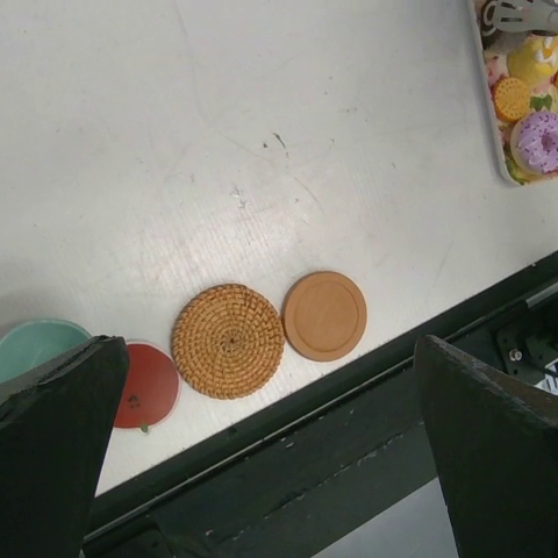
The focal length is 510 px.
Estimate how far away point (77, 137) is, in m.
0.435
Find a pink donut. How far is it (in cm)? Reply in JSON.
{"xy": [541, 134], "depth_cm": 55.1}
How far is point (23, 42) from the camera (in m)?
0.418
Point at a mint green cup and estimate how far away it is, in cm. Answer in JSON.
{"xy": [41, 340], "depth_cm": 40.1}
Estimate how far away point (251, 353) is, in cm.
48.5
